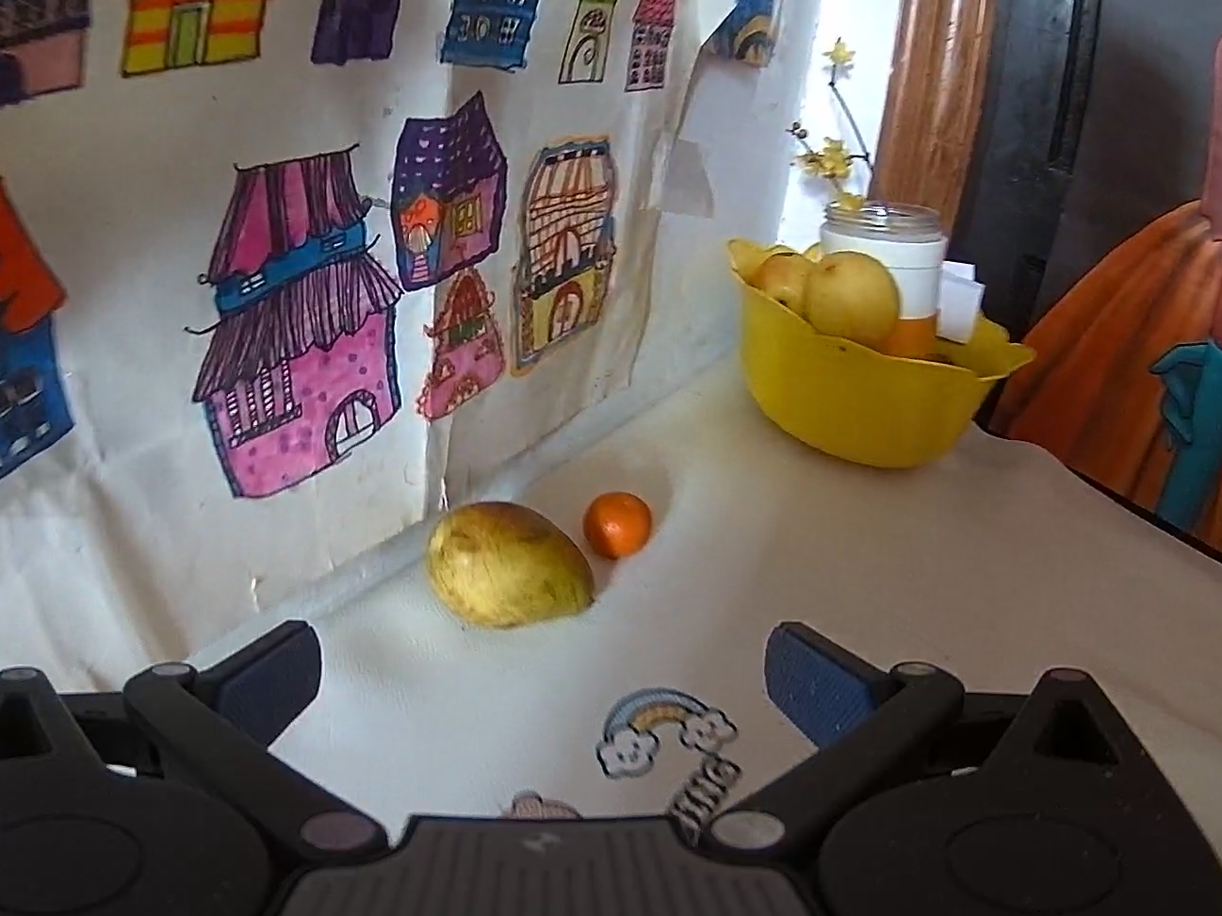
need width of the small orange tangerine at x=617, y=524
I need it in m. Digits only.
0.034
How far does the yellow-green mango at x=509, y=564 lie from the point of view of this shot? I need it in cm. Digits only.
26.2
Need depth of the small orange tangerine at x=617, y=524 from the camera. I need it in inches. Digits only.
12.7
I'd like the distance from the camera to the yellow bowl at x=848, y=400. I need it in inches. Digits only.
14.8
